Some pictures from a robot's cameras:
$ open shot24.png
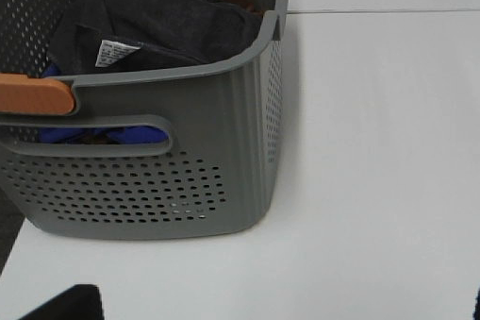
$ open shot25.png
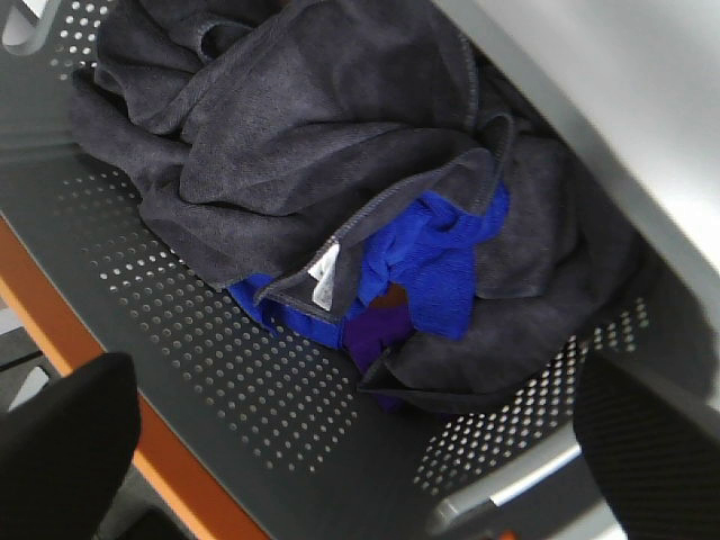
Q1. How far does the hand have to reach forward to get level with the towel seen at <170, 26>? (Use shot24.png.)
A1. 41.3 centimeters or so.

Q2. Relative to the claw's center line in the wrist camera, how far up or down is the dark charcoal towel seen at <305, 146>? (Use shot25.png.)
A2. That's 1.3 centimeters up, gripper frame.

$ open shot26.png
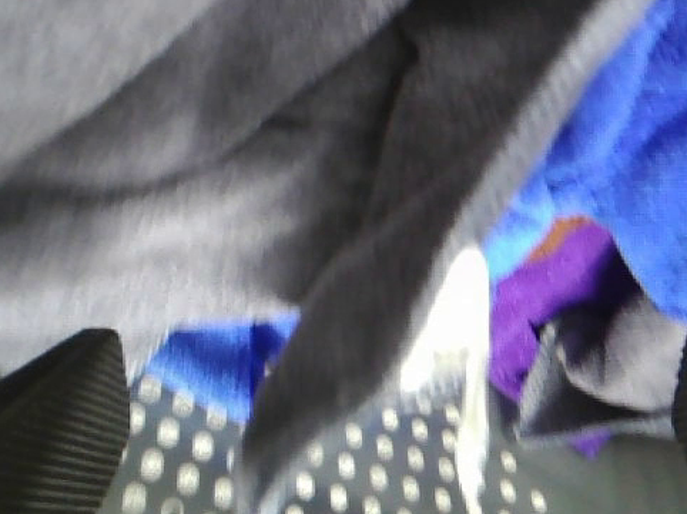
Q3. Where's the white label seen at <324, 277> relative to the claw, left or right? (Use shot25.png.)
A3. Left for the white label seen at <324, 277>.

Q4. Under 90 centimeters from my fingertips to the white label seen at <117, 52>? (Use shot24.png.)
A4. Yep

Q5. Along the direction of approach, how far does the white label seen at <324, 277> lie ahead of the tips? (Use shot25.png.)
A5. It's 18.1 centimeters.

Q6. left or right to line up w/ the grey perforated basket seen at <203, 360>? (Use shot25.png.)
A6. My answer: left.

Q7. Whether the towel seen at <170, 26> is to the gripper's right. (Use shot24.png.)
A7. Nope

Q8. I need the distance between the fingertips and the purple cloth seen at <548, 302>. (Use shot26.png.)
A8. 9.9 centimeters from the fingertips.

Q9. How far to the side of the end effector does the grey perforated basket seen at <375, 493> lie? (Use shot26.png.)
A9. It's 0.7 centimeters to the left.

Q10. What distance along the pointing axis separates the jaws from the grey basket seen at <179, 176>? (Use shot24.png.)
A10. 24.5 centimeters.

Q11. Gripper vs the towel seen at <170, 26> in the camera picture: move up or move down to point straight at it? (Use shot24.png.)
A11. Needs to go up.

